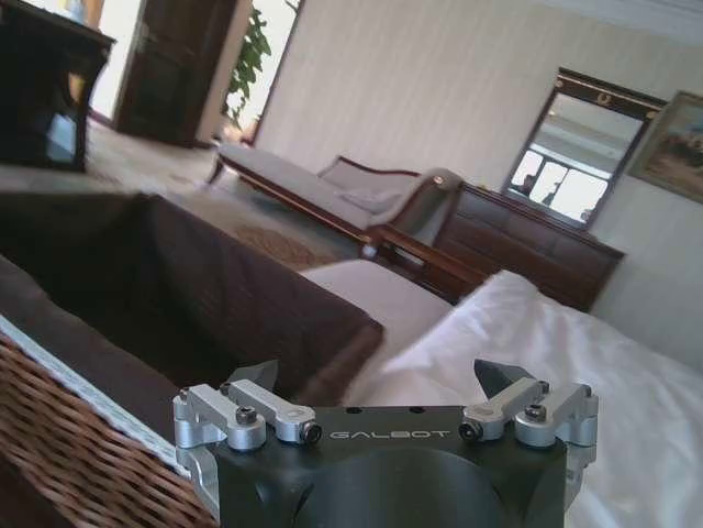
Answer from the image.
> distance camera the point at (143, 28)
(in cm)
I'd estimate 356.0cm.
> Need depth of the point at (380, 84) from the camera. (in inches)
It's 144.4in away.
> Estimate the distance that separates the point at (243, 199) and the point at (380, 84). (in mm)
It comes to 1514mm.
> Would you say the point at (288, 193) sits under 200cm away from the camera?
no
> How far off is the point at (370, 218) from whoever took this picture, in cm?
I'd estimate 312.2cm.
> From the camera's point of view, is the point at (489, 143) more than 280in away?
no
